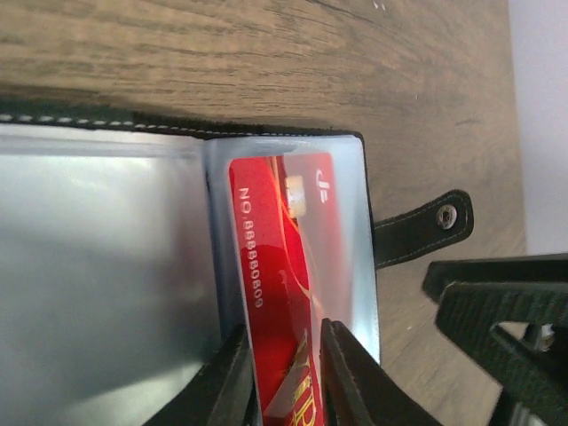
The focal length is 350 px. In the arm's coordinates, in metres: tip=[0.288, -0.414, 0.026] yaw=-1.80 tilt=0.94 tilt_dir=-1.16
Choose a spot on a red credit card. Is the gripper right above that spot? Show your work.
Red credit card: pixel (282, 194)
Going straight down, the gripper lands at: (289, 342)
Error right in the picture ≈ -0.006 m
Error up in the picture ≈ 0.040 m
Picture right, in the arm's axes = (cos(yaw), sin(yaw)) = (cos(-1.80), sin(-1.80)) = (-0.227, -0.974)
Picture up, in the arm's axes = (-sin(yaw), cos(yaw)) = (0.974, -0.227)
Move = error right × picture right + error up × picture up = -0.006 × (-0.227, -0.974) + 0.040 × (0.974, -0.227) = (0.040, -0.003) m
New position = tip + move = (0.288, -0.414) + (0.040, -0.003) = (0.328, -0.417) m
Distance to move = √(0.040² + (-0.003)²) = 0.040 m
Lined up (within 0.02 m)? 0.040 ≥ 0.02, so no
